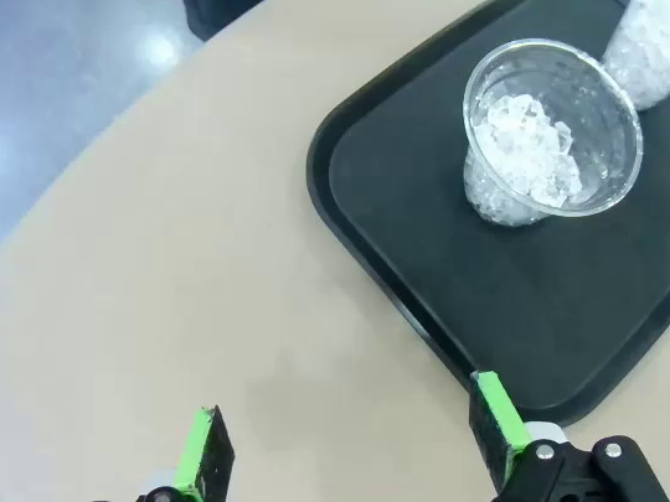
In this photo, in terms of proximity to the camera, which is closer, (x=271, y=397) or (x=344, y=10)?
(x=271, y=397)

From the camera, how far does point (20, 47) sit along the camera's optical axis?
1.506m

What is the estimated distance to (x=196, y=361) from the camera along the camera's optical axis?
0.310 meters

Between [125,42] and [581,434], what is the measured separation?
174.3 cm

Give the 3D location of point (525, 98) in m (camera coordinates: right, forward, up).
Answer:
(0.100, 0.214, 0.082)

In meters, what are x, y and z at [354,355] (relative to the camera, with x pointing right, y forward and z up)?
(0.013, 0.296, -0.070)

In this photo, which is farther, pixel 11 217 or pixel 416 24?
pixel 11 217

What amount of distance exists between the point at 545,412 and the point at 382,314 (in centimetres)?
13.5

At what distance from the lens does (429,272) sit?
0.974 ft

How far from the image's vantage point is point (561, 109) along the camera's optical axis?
215 mm

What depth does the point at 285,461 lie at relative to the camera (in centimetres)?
29.1

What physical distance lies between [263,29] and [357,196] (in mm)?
172

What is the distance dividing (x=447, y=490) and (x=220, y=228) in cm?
25.0

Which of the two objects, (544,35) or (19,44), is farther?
(19,44)

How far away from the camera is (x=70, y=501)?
30.6cm

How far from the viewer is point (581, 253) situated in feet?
0.939

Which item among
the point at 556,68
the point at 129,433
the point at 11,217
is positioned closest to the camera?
the point at 556,68

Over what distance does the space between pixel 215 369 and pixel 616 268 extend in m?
0.302

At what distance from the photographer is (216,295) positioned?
317 millimetres

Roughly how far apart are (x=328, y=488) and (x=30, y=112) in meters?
1.817

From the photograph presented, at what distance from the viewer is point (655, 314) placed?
0.272 metres

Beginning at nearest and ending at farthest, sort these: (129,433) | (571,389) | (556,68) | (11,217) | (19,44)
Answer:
1. (556,68)
2. (571,389)
3. (129,433)
4. (11,217)
5. (19,44)

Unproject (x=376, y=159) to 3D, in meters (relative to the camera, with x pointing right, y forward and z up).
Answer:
(0.029, 0.314, 0.066)
